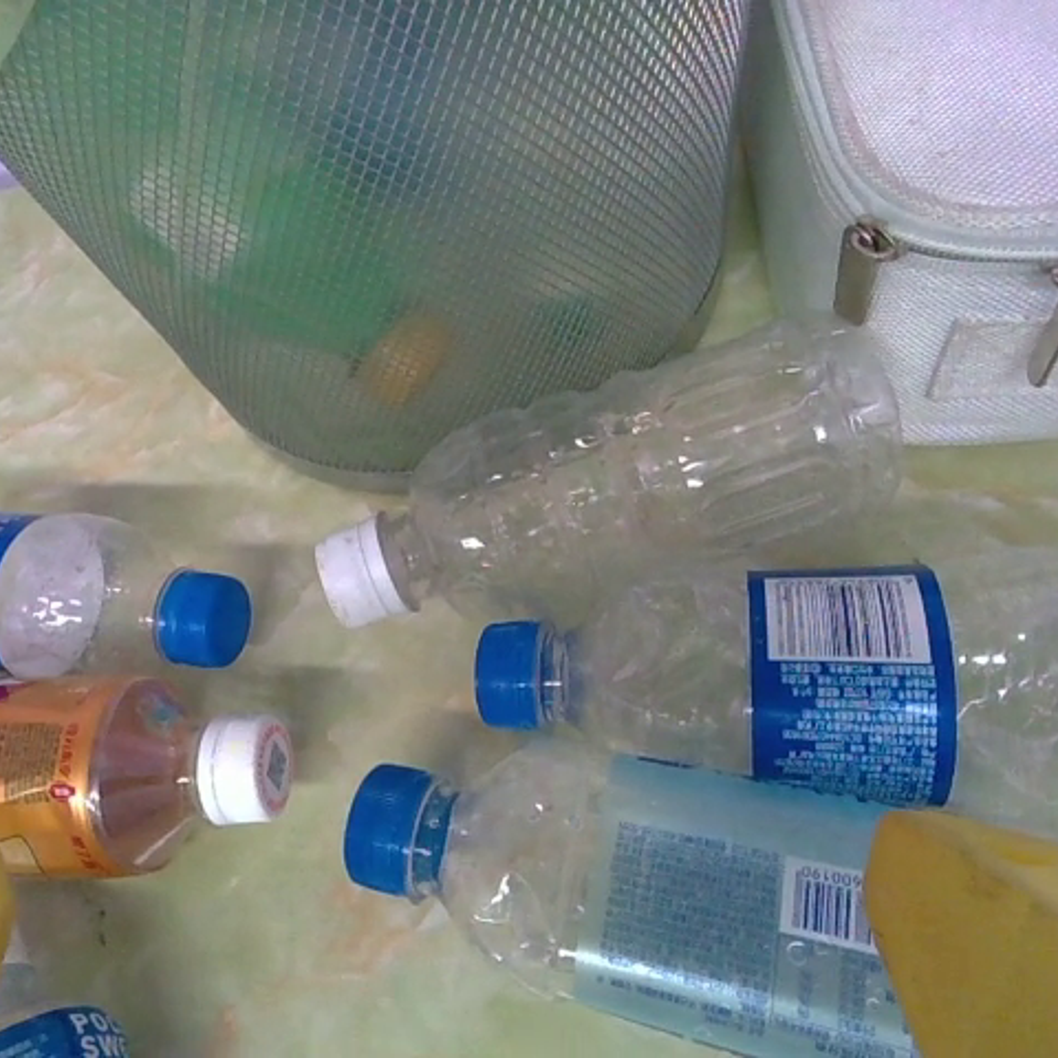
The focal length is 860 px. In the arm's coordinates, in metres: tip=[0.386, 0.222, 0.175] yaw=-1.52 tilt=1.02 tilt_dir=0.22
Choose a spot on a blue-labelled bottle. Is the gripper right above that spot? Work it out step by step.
Blue-labelled bottle: at (684, 902)
Where the gripper would land: (574, 963)
Error right in the picture ≈ 0.025 m
Error up in the picture ≈ 0.010 m
Picture right, in the arm's axes = (cos(yaw), sin(yaw)) = (cos(-1.52), sin(-1.52)) = (0.051, -0.999)
Picture up, in the arm's axes = (-sin(yaw), cos(yaw)) = (0.999, 0.051)
Move = error right × picture right + error up × picture up = 0.025 × (0.051, -0.999) + 0.010 × (0.999, 0.051) = (0.011, -0.024) m
Goal = tip + move = (0.386, 0.222) + (0.011, -0.024) = (0.397, 0.198) m
Length of the move = √(0.011² + (-0.024)²) = 0.026 m
Lined up (within 0.02 m)? 0.026 ≥ 0.02, so no
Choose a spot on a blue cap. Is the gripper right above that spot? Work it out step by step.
Blue cap: at (203, 607)
Where the gripper would land: (574, 963)
Error right in the picture ≈ -0.103 m
Error up in the picture ≈ 0.104 m
Picture right, in the arm's axes = (cos(yaw), sin(yaw)) = (cos(-1.52), sin(-1.52)) = (0.051, -0.999)
Picture up, in the arm's axes = (-sin(yaw), cos(yaw)) = (0.999, 0.051)
Move = error right × picture right + error up × picture up = -0.103 × (0.051, -0.999) + 0.104 × (0.999, 0.051) = (0.099, 0.108) m
Goal = tip + move = (0.386, 0.222) + (0.099, 0.108) = (0.485, 0.330) m
Length of the move = √(0.099² + 0.108²) = 0.147 m
Lined up (within 0.02 m)? 0.147 ≥ 0.02, so no
